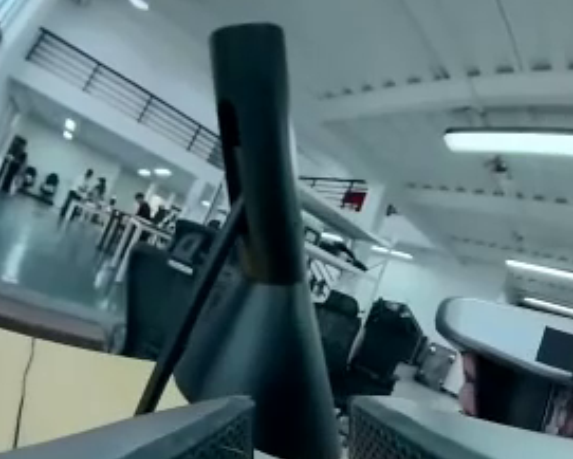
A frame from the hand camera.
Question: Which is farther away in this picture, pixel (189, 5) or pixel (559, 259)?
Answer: pixel (559, 259)

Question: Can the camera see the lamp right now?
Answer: yes

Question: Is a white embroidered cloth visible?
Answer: no

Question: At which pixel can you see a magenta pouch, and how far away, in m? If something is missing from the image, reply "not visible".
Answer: not visible

